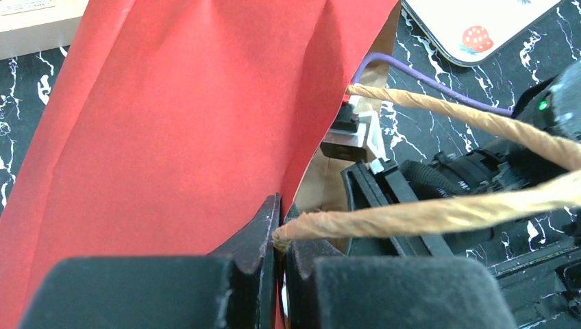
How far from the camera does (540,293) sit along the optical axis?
0.380m

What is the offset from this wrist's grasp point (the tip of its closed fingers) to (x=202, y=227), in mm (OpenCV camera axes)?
(-41, 13, 6)

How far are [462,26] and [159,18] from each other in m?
0.436

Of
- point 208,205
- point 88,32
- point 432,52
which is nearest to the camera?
point 208,205

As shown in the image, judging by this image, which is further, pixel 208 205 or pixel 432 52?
pixel 432 52

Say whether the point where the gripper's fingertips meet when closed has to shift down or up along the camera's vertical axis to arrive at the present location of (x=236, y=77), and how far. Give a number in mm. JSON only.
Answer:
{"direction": "up", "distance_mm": 69}

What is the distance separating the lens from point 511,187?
17.6 centimetres

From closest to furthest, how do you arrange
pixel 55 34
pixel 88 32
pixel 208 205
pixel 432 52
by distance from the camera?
pixel 208 205 < pixel 88 32 < pixel 55 34 < pixel 432 52

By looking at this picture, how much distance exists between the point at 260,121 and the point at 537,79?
19.41 inches

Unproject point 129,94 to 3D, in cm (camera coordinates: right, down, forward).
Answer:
(-9.2, -4.3, 17.4)

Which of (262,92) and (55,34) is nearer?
(262,92)

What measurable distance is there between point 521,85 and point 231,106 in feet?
1.547

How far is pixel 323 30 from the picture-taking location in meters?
0.149

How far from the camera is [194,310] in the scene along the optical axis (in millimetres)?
30

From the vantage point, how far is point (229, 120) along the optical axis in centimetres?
16.2

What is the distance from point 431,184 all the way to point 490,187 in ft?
0.108

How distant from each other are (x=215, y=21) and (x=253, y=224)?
129 mm

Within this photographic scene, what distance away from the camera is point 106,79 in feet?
0.581

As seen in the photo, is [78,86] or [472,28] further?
[472,28]

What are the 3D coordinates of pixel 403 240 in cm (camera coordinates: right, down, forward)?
(7.2, 4.4, 17.8)

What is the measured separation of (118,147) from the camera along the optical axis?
0.561ft

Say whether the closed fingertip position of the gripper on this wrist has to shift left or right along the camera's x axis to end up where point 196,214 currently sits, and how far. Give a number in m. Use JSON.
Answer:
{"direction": "left", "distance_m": 0.045}

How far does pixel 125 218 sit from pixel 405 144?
1.115 ft

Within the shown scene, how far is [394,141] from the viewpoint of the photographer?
38.8 centimetres

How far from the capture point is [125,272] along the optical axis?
3.3 cm

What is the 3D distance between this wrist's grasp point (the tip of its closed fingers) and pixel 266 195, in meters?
0.009

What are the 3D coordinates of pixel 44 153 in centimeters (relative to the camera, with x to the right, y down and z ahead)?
(-14.7, -0.8, 17.9)
